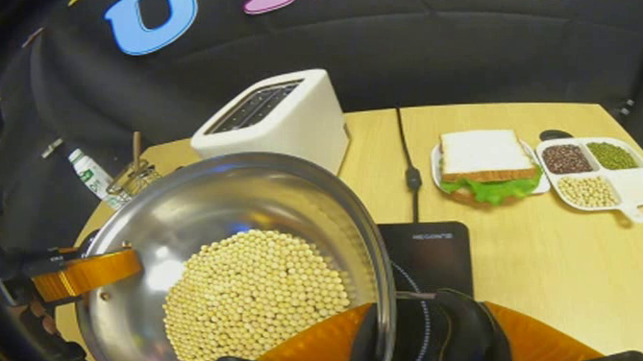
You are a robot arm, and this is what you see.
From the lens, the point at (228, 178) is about 23.0 cm away.
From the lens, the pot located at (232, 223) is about 24.6 cm away.
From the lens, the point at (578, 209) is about 21.7 cm away.
